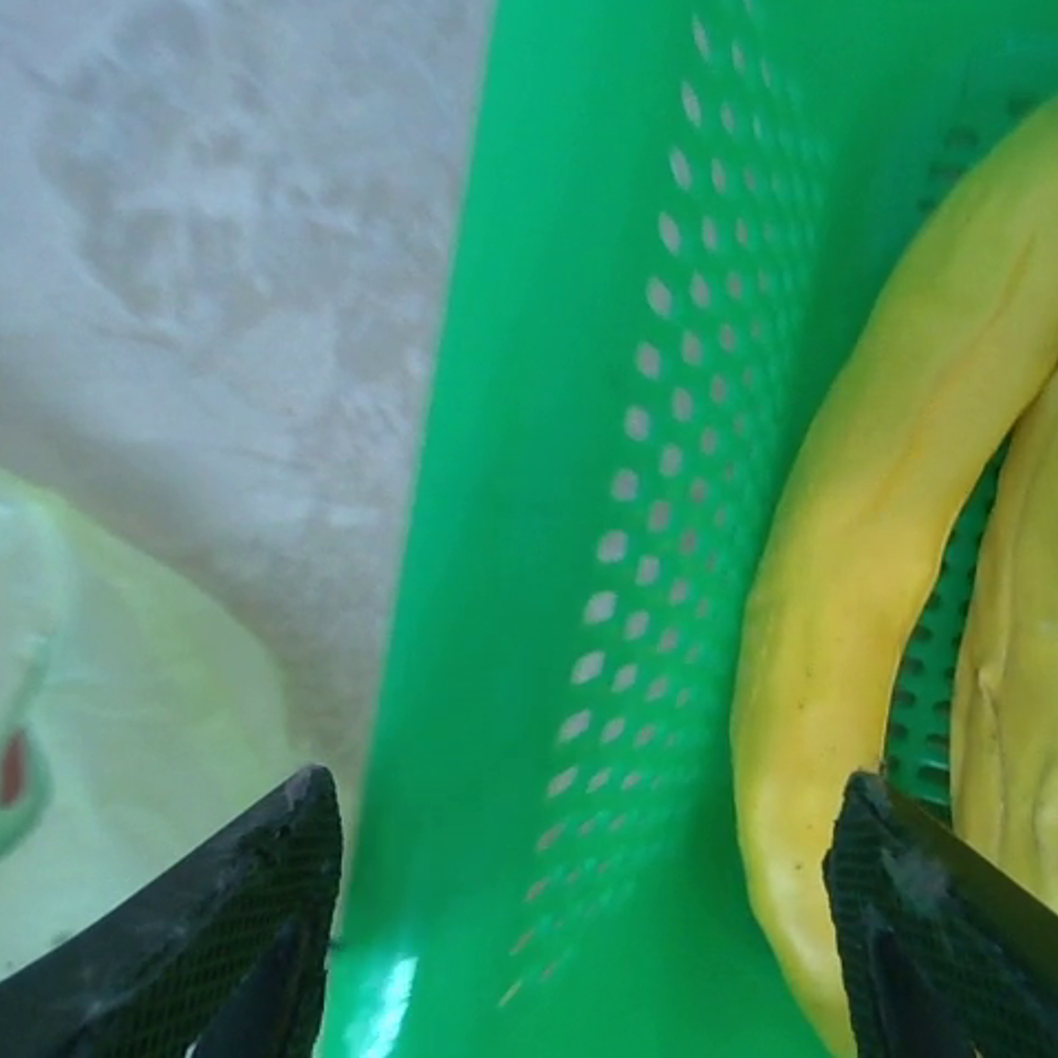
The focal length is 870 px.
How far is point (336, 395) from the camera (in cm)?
20.0
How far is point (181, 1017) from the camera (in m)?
0.065
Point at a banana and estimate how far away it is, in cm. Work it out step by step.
Pixel: (876, 596)
Opposite edges: (765, 933), (1034, 115)
Apparent size = √((1034 − 765)² + (933 − 115)²) = 861 px
True size ≈ 13.6 cm
Distance = focal length × true size / apparent size = 870 × 13.6 / 861 = 13.7 cm
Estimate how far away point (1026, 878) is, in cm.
12.7
